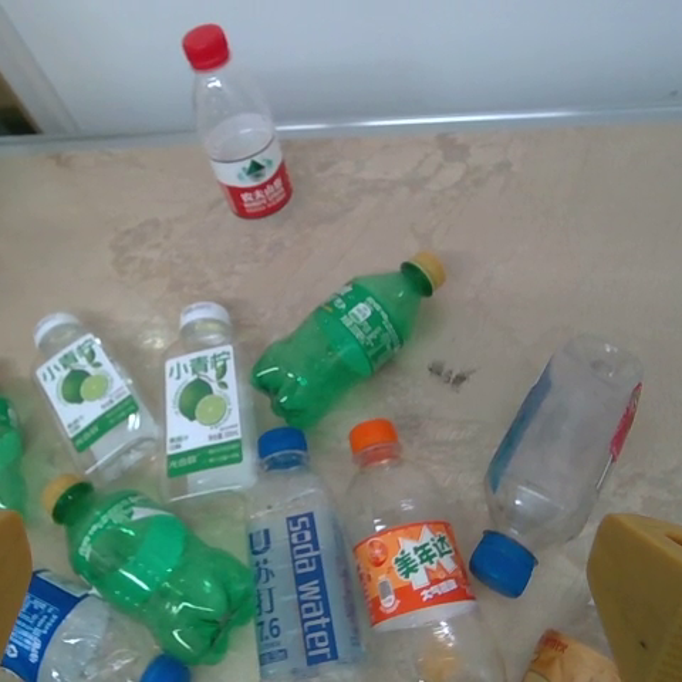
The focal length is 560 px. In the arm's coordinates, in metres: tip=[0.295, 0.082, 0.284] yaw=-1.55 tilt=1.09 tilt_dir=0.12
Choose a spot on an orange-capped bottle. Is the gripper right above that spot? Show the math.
Orange-capped bottle: pixel (414, 561)
Going straight down, the gripper lands at: (401, 663)
Gap right in the picture ≈ 0.011 m
Gap up in the picture ≈ 0.045 m
Picture right, in the arm's axes = (cos(yaw), sin(yaw)) = (cos(-1.55), sin(-1.55)) = (0.021, -1.000)
Picture up, in the arm's axes = (-sin(yaw), cos(yaw)) = (1.000, 0.021)
Move = gap right * picture right + gap up * picture up = 0.011 * (0.021, -1.000) + 0.045 * (1.000, 0.021) = (0.045, -0.010) m
New position = tip + move = (0.295, 0.082) + (0.045, -0.010) = (0.340, 0.072) m
Distance to move = sqrt(0.045^2 + (-0.010)^2) = 0.046 m
Lined up (within 0.02 m)? 0.046 >= 0.02, so no
